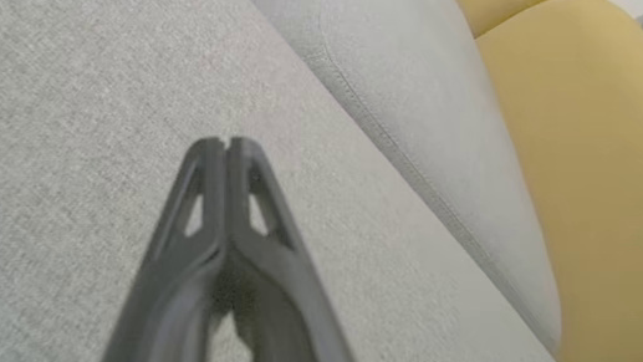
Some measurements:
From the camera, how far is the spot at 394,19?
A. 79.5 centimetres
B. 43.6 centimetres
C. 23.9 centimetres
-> A.
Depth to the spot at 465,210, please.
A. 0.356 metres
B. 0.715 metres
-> B.
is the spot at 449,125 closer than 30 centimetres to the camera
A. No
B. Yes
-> A.
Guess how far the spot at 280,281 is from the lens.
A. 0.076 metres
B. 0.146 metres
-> A.
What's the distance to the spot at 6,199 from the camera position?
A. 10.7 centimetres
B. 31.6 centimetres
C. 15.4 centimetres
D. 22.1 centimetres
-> C.
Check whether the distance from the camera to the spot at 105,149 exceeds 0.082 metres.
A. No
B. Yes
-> B.
